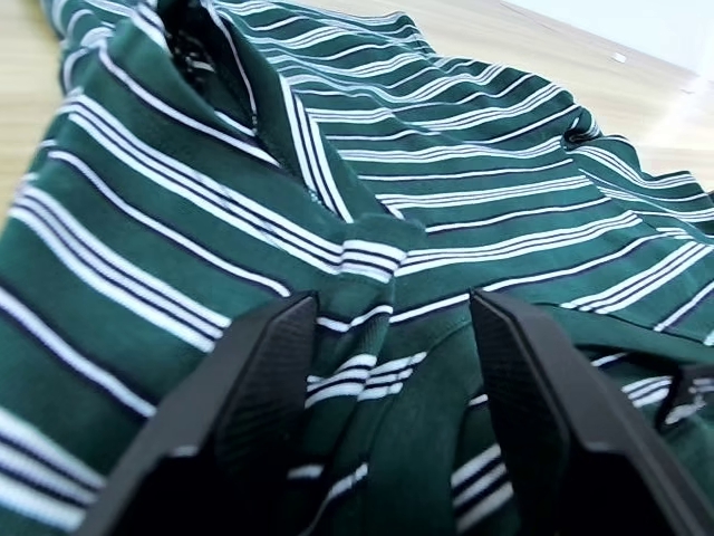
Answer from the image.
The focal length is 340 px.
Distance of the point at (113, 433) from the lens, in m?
0.086
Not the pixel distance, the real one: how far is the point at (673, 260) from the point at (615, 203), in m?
0.054
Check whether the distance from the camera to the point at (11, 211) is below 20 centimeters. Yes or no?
Yes.
